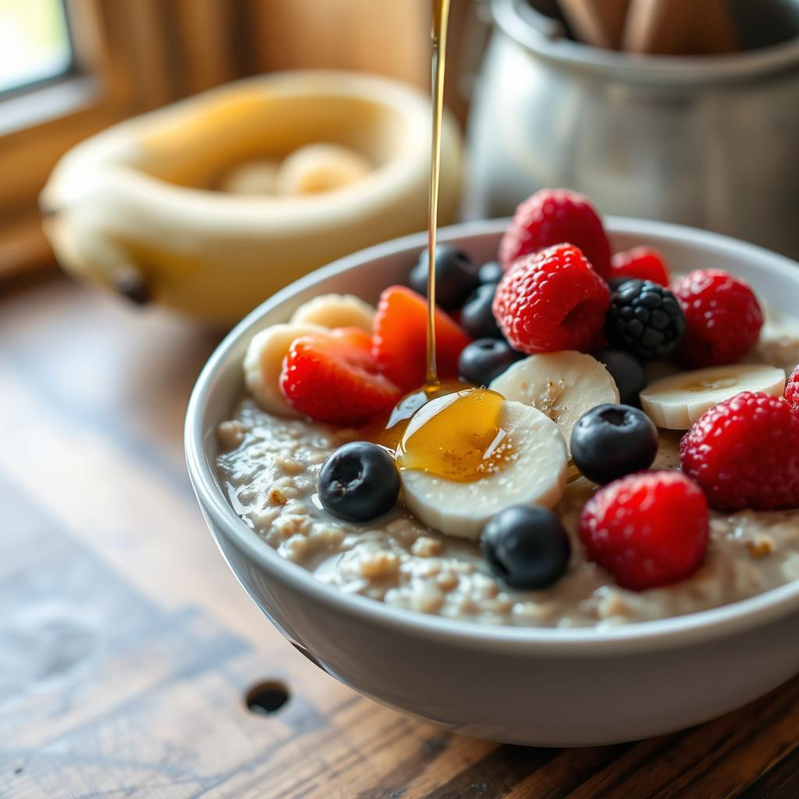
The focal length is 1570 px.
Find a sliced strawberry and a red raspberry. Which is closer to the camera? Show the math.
Sliced strawberry: at (336, 377), depth ≈ 32.6 cm
Red raspberry: at (647, 529), depth ≈ 28.0 cm
Compare the depths: 28.0 < 32.6
Closer: red raspberry
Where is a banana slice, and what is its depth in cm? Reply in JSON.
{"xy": [498, 486], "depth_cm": 30.4}
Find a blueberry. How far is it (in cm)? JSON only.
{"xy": [527, 546], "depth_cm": 28.1}
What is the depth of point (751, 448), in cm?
29.3
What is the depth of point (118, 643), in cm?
36.3
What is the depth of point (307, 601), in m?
0.282
